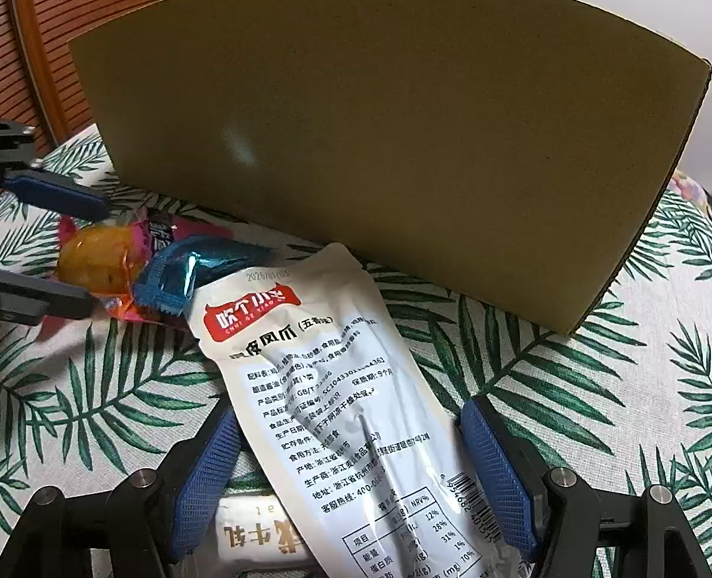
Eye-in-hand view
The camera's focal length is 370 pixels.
**Need depth of the surface at (114, 136) from the camera.**
~7.4 inches

**Tell me whether the surface at (236, 575) is closer to the camera than the palm-leaf tablecloth located at (629, 392).**
yes

**Tell me: the surface at (634, 121) or the white printed pouch located at (337, 392), which is nearer the camera?**
the surface at (634, 121)

**What is the distance between the white printed pouch located at (337, 392) and the palm-leaf tablecloth located at (629, 392), measured point to point?**
~4.9 inches

**Camera distance of the surface at (335, 74)?**
~4.1 inches

**Distance from camera to the surface at (144, 219) minus distance to the surface at (372, 373): what is it?**
~1.5 inches

**From this vantage point, how far off is the surface at (430, 114)?**
~4.0 inches

**Compute the norm of the vector from the surface at (335, 74) to the surface at (634, 121).**
~3.6 inches

